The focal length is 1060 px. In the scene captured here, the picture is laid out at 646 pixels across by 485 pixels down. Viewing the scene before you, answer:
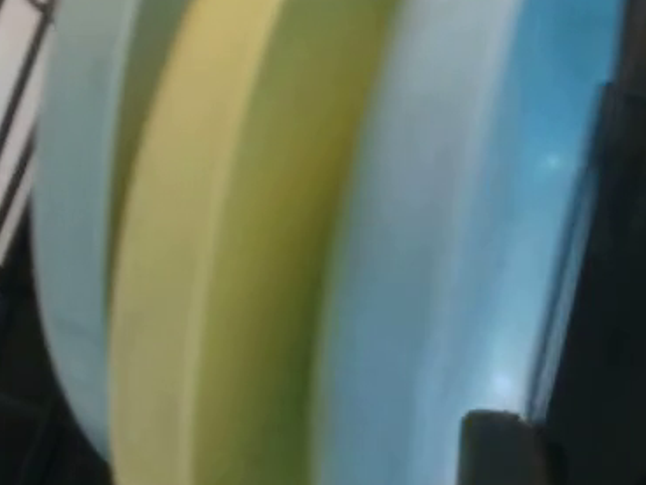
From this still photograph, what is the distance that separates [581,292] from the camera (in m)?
0.333

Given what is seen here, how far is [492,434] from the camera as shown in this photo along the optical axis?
112mm

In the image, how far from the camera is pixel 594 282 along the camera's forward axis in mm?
332

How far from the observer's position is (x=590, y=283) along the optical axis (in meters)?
0.333
